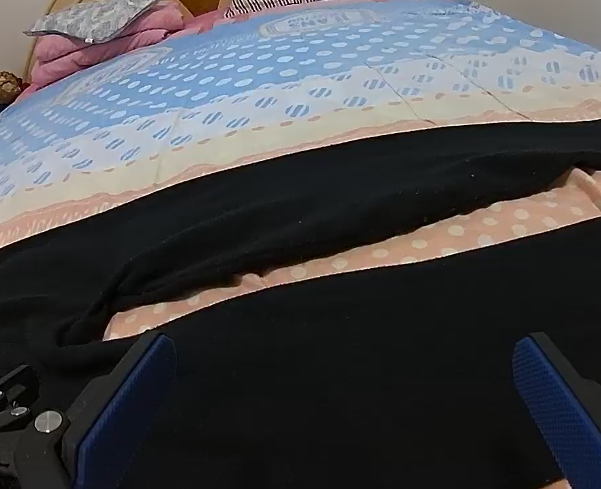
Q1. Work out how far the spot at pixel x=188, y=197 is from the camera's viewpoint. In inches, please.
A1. 12.3 inches

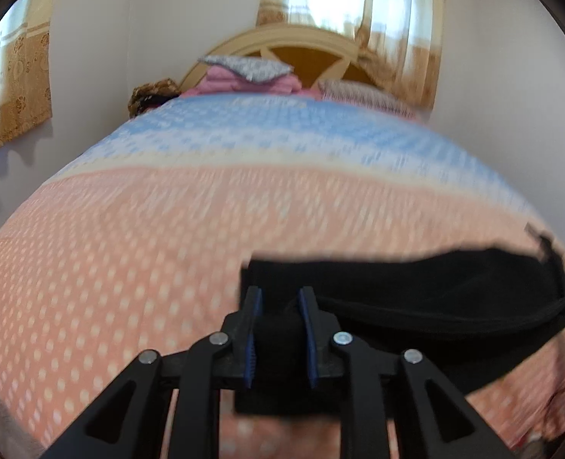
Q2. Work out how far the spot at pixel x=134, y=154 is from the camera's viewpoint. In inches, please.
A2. 16.4 inches

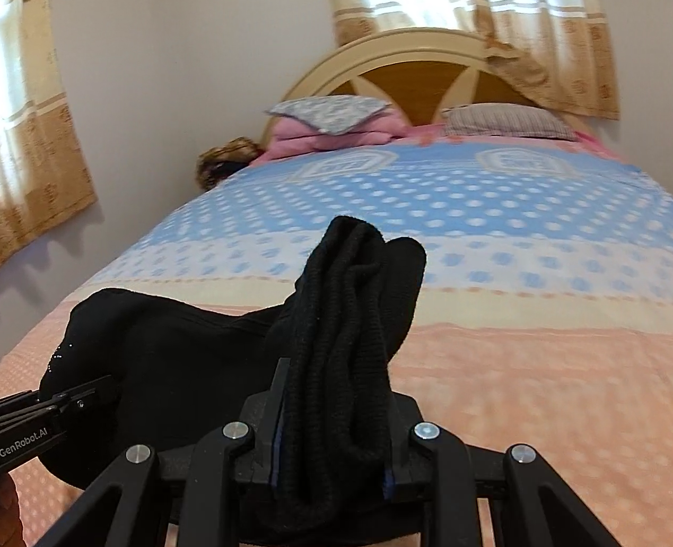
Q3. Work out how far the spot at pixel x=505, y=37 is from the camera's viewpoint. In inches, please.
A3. 50.2 inches

